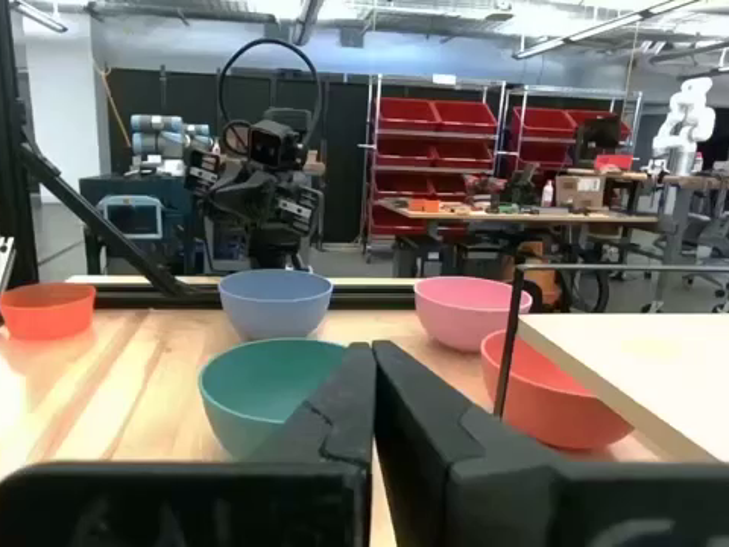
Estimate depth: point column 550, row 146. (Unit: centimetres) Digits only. 449.6
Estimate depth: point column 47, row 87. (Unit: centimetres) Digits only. 426.9
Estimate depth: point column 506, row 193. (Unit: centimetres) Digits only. 338.5
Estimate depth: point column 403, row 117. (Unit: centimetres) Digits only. 424.0
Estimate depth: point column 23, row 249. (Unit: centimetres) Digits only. 65.7
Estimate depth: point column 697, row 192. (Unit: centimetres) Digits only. 349.2
